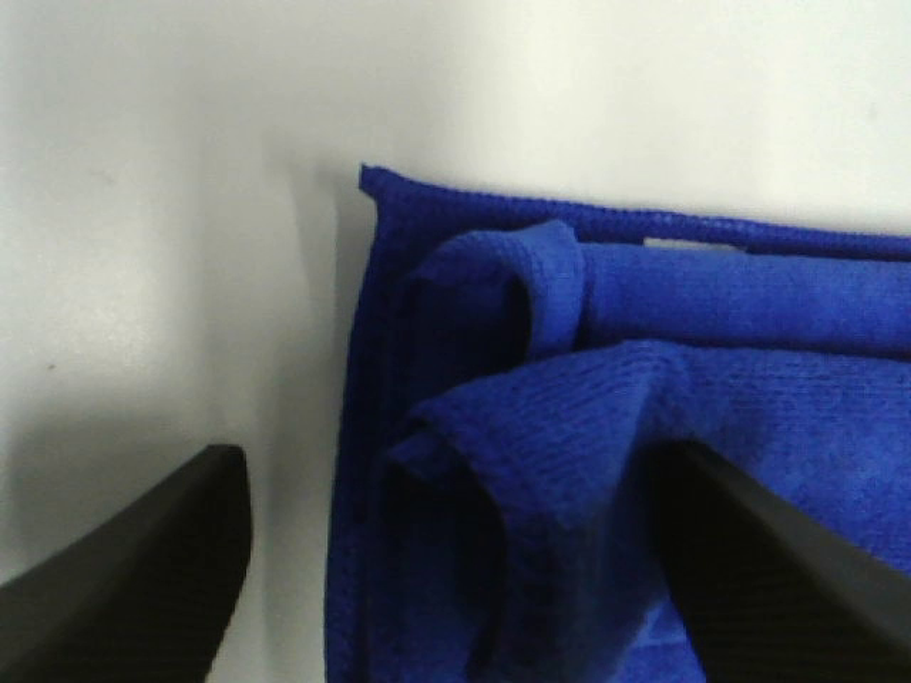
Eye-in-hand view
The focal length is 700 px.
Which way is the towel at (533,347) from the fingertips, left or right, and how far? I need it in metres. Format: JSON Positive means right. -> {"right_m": 0.014}
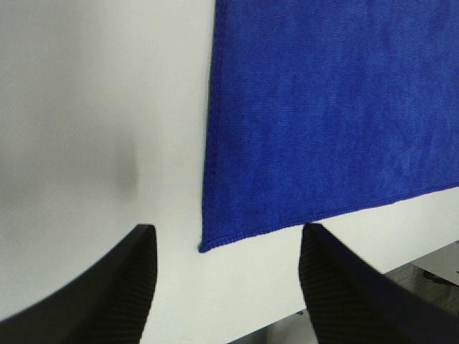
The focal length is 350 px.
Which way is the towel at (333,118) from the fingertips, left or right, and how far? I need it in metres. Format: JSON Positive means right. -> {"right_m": 0.060}
